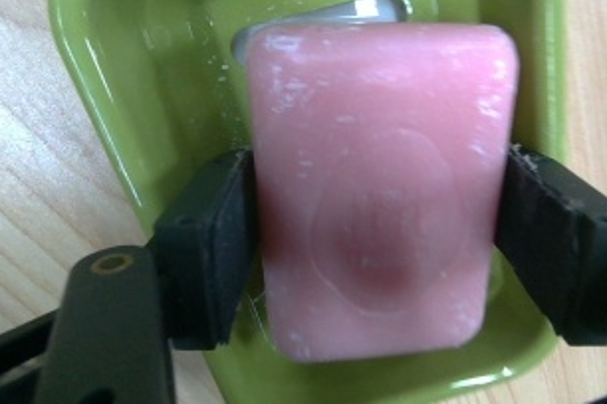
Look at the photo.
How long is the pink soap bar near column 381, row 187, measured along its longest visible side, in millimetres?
65

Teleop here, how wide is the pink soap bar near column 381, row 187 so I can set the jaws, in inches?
1.8

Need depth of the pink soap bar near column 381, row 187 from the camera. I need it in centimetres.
7.8

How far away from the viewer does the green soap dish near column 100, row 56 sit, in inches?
2.9

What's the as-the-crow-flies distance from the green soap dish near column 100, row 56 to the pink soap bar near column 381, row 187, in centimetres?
5.3

